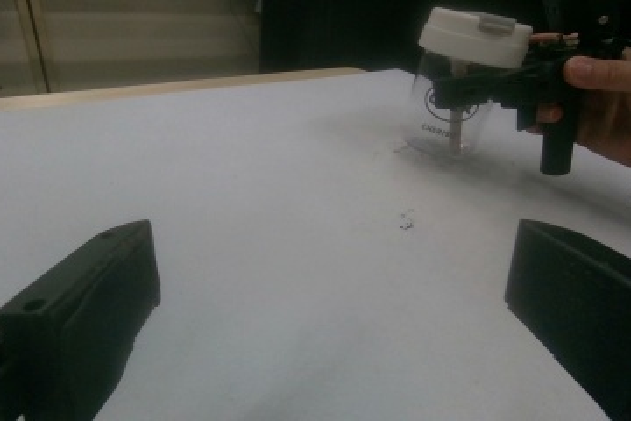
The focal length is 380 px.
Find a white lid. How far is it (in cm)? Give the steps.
Position in the image: (481, 39)
Edges: (425, 27), (527, 47)
Size in the image = sqrt((527 - 425)^2 + (47 - 27)^2) = 104 px
Actual size: about 7.5 cm
Depth = focal length * actual size / size in the image = 380 * 7.5 / 104 = 27.4 cm
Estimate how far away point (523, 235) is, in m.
0.089
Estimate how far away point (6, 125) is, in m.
0.313
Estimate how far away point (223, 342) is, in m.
0.167
